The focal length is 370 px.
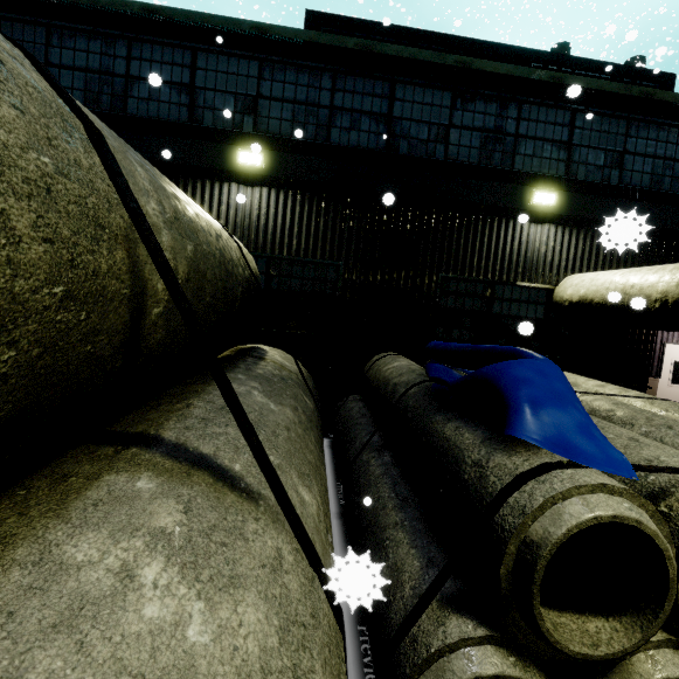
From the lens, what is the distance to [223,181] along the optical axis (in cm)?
714

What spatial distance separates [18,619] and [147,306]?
1.20 meters

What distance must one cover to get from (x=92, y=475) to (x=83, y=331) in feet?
1.95

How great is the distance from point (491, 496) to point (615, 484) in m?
0.68

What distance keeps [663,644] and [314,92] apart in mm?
8674

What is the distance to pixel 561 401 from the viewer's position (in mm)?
2838

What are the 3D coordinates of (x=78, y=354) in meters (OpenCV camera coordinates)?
(-0.90, 0.05, 1.30)

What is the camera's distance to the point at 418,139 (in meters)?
7.49

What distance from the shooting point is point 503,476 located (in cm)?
247

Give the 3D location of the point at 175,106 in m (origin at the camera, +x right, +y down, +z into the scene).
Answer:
(-3.15, -4.49, 7.07)

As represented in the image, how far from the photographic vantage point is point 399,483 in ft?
12.9

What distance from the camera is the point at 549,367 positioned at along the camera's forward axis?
128 inches

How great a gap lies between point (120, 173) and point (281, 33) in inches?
288

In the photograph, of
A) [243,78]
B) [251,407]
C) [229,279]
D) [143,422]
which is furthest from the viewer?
[243,78]

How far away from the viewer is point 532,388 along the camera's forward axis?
2885 millimetres

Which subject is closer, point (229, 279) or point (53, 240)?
point (53, 240)

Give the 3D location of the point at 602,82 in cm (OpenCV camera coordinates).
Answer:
(534, -523, 737)

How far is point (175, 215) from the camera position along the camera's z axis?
226cm

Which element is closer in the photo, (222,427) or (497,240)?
(222,427)

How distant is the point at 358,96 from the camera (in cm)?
731

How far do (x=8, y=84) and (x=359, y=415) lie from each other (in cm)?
572

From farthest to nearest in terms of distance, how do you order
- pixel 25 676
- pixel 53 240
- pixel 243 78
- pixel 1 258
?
pixel 243 78 → pixel 53 240 → pixel 1 258 → pixel 25 676

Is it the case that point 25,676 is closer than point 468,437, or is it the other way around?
point 25,676
